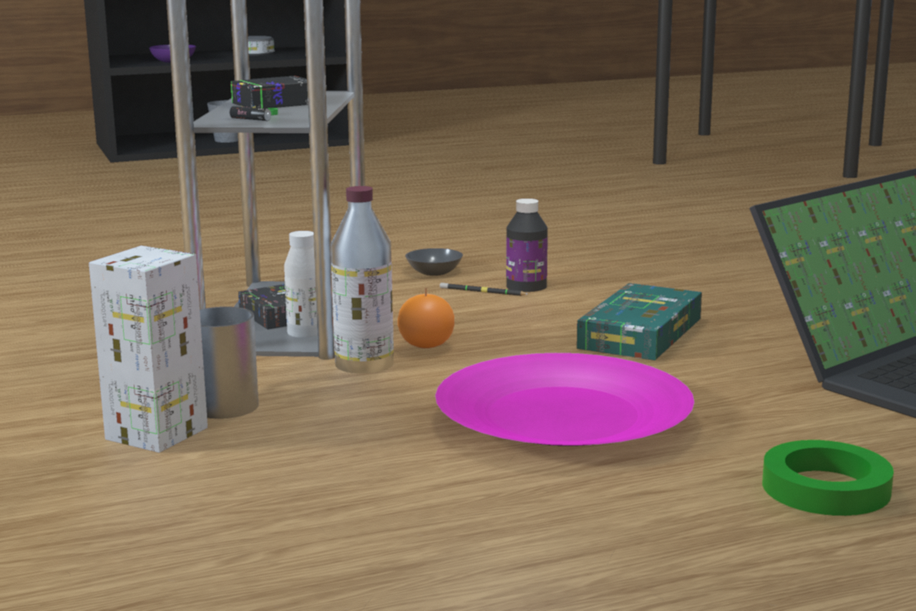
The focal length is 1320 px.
depth of the bottle at pixel column 300, row 285 (feet) = 5.2
distance between the pen at pixel column 482, row 289 and the plate at pixel column 564, row 398 (feet) = 1.4
farther one between the pen at pixel column 482, row 289 and the plate at pixel column 564, row 398 = pen
closer to viewer point column 74, row 96 vs point column 288, row 131 = point column 288, row 131
point column 90, row 363 camera depth (feet) = 5.1
point column 337, row 124/point column 378, row 330 closer to camera = point column 378, row 330
distance camera to point column 562, row 410 (feet) = 4.5
point column 379, row 439 depth (feet) = 4.3
